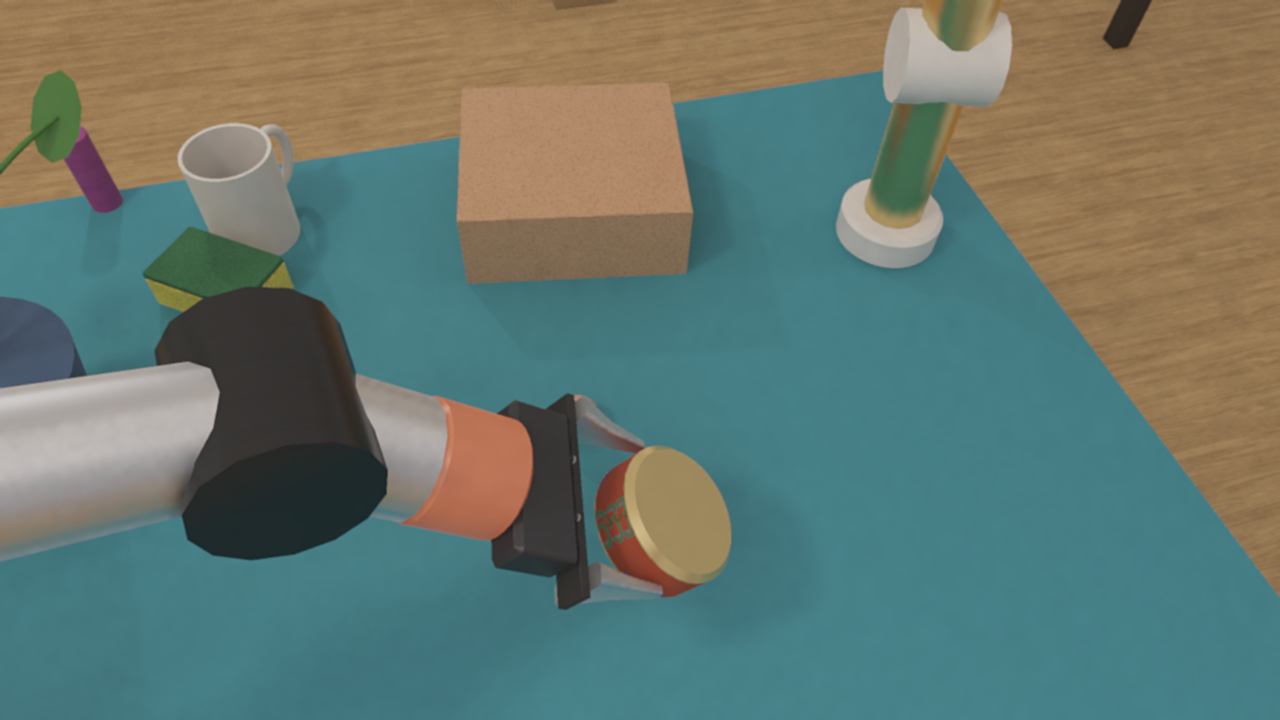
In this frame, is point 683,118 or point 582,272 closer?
point 582,272

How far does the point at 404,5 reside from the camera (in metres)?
2.35

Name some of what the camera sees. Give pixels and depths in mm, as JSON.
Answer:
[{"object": "can", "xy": [663, 520], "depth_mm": 520}, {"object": "cylinder", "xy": [93, 175], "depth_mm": 840}]

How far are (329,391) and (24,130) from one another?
2.09 meters

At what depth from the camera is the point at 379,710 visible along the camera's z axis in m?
0.60

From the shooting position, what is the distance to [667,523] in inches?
20.51

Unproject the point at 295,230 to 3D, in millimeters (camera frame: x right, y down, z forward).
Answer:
(-320, -120, 854)

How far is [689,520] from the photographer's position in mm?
535

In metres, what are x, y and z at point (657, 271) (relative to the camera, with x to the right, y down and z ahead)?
(0.016, -0.081, 0.843)

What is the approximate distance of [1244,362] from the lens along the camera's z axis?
5.648ft

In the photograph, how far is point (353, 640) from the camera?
63.0cm

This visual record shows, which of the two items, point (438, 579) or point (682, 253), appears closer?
point (438, 579)

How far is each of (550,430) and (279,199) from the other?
45.3 centimetres

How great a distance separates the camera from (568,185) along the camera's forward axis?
80.3cm

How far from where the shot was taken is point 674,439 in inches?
29.08

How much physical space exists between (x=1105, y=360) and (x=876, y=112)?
3.179 feet

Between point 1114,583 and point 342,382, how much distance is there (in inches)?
22.58

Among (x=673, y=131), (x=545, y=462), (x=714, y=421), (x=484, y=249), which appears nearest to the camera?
(x=545, y=462)
